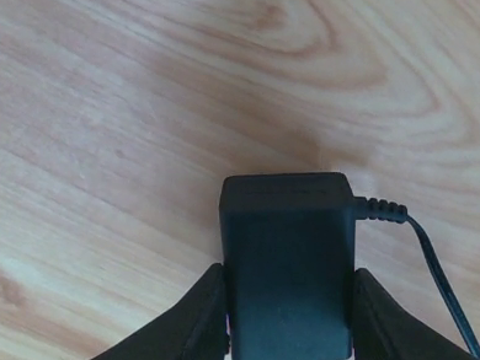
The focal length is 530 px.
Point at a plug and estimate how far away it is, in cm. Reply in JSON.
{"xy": [288, 211], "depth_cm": 13.1}
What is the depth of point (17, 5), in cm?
13.4
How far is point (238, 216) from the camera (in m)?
0.131
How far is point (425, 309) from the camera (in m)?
0.187
